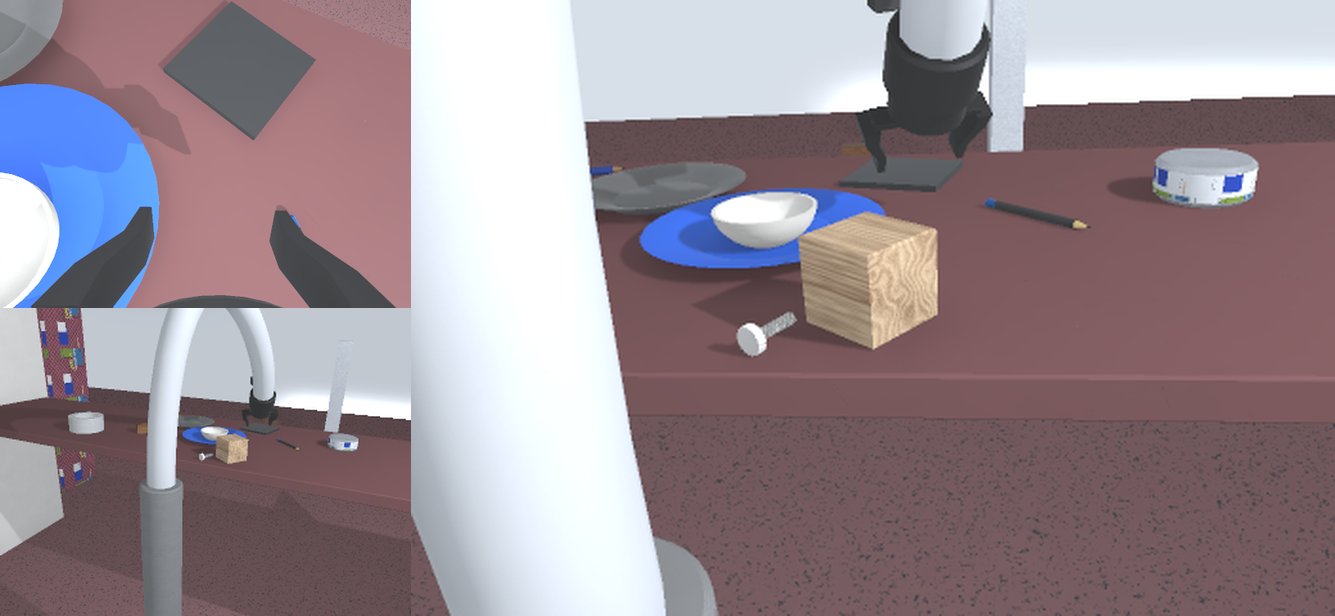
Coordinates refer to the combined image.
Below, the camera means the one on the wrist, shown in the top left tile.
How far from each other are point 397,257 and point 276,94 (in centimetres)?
17.1

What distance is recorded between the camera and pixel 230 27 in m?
0.204

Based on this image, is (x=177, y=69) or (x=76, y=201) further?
(x=177, y=69)

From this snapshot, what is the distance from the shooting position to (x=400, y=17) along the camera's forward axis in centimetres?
115.0

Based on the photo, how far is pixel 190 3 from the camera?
0.216 m

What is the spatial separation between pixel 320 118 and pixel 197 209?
0.468 ft

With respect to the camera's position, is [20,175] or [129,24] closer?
[20,175]

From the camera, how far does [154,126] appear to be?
18.2 cm

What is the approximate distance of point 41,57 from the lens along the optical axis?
19.0cm

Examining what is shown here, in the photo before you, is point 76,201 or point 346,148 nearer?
point 76,201

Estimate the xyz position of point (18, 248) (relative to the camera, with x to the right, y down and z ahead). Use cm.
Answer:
(-13.3, 6.7, 14.5)

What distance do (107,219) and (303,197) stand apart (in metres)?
0.160

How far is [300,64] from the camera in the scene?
19.9 centimetres

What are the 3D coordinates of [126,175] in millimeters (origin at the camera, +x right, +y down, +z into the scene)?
(-61, 17, 159)

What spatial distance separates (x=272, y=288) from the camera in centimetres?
15.8

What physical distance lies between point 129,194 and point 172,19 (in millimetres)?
178

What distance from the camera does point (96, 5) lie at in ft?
0.680
